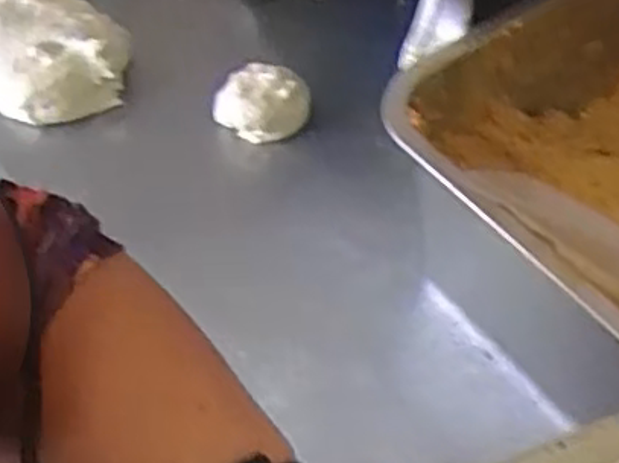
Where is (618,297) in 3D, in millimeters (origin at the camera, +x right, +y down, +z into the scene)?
(141, 30, 434)

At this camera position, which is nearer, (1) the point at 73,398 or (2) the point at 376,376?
(1) the point at 73,398

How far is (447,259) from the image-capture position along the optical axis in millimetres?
756

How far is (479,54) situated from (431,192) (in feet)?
0.589

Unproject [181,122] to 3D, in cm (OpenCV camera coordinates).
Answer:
(-10.3, -8.8, 76.7)

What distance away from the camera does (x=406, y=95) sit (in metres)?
0.550

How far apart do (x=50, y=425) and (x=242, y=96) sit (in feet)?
1.384

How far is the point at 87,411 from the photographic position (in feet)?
1.122

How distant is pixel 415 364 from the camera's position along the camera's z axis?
61.1 cm

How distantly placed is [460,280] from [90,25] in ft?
1.187

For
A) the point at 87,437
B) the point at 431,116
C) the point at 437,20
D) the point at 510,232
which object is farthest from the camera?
the point at 437,20

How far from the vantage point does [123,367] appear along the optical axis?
1.161 feet

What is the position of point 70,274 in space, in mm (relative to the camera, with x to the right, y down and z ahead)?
(-89, 16, 353)

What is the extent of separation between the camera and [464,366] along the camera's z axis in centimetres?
60.9

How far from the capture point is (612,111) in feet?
2.265

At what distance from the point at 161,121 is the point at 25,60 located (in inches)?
4.57

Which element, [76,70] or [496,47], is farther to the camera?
[76,70]

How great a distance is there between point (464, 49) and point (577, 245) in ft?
0.599

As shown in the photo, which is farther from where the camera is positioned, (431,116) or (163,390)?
(431,116)

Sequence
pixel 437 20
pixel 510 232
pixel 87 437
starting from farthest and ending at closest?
pixel 437 20 > pixel 510 232 > pixel 87 437

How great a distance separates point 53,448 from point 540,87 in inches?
16.68

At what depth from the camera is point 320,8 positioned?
0.834 meters

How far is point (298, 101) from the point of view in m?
0.725
